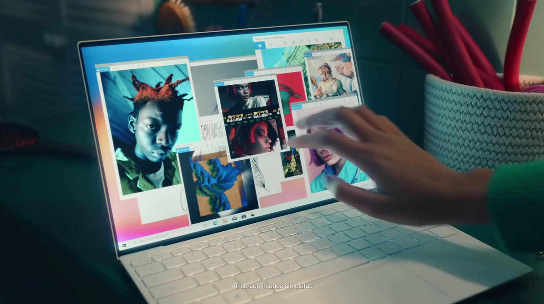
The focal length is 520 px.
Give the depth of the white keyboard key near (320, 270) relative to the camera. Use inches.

18.3 inches.

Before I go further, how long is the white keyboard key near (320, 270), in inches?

3.5 inches.

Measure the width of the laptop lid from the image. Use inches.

11.0 inches.

